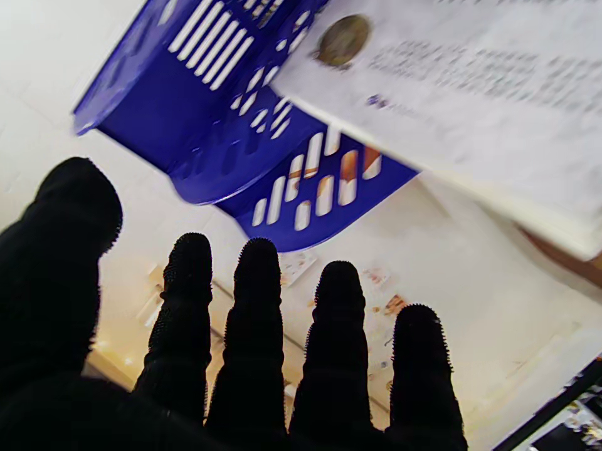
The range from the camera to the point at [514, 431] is 64.2 centimetres.
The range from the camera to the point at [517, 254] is 65.0 centimetres.
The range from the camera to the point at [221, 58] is 25.3 centimetres.
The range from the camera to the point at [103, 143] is 51.7 centimetres.
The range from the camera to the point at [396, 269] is 62.6 centimetres.
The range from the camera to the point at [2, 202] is 52.1 centimetres.
